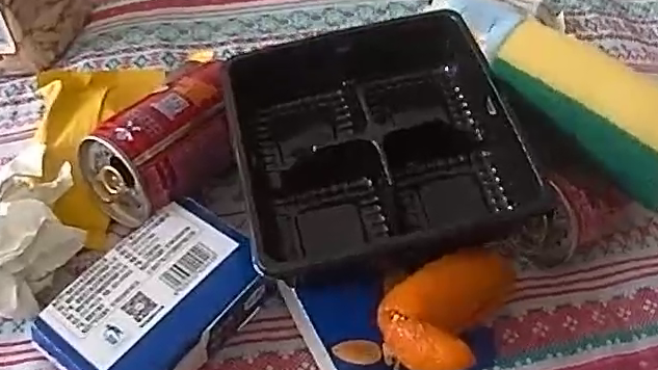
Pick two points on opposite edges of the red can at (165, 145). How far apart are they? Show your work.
True size ≈ 4.7 cm
Edges: (136, 103), (197, 190)
Size in pixels = √((197 − 136)² + (190 − 103)²) = 106 px
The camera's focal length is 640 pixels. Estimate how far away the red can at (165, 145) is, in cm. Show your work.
Depth = focal length × true size ÷ size in pixels = 640 × 4.7 ÷ 106 = 28.4 cm
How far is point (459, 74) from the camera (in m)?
0.274
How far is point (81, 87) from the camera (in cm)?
34.0
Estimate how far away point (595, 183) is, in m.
0.248
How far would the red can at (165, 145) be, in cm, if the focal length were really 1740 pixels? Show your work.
Depth = focal length × true size ÷ size in pixels = 1740 × 4.7 ÷ 106 = 77.2 cm
